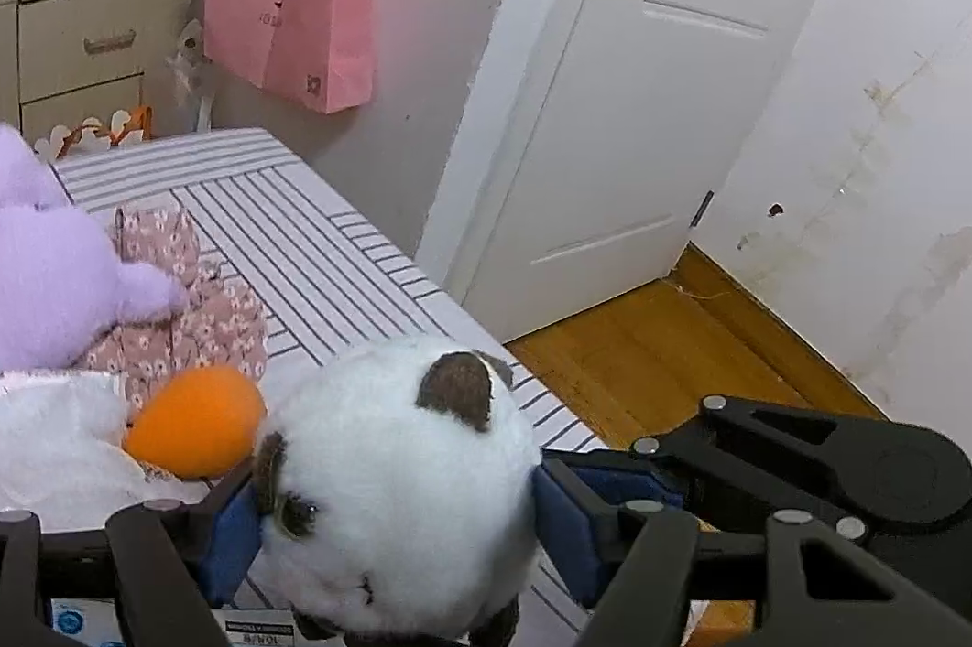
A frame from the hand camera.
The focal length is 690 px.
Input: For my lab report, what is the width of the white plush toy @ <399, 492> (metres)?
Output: 0.057 metres
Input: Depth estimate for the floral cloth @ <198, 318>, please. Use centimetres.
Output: 26.7 centimetres
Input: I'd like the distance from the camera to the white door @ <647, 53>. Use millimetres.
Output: 959 millimetres
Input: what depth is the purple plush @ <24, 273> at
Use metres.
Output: 0.221 metres
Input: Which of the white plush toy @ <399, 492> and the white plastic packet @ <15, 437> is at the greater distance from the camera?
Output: the white plastic packet
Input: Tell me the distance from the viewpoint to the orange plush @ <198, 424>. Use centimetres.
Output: 22.1 centimetres
